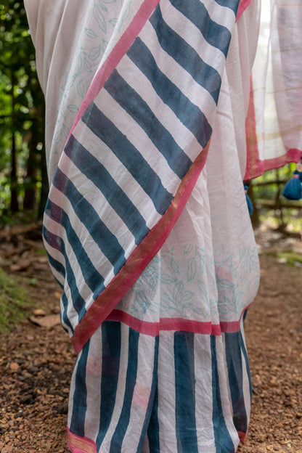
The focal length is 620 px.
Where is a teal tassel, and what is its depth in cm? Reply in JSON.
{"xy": [248, 200], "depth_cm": 140.1}
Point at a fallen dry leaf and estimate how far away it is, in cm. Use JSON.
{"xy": [46, 320], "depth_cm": 187.3}
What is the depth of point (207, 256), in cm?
120.7
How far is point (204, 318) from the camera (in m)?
1.19
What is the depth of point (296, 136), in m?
1.41
